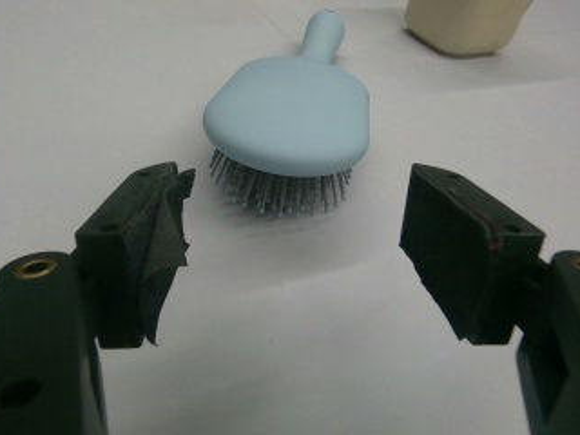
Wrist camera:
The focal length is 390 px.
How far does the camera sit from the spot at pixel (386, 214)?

19.7 centimetres, roughly.

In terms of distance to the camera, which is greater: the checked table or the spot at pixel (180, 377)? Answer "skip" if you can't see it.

skip

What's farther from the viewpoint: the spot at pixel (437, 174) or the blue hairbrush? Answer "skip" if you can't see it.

The blue hairbrush is further away.

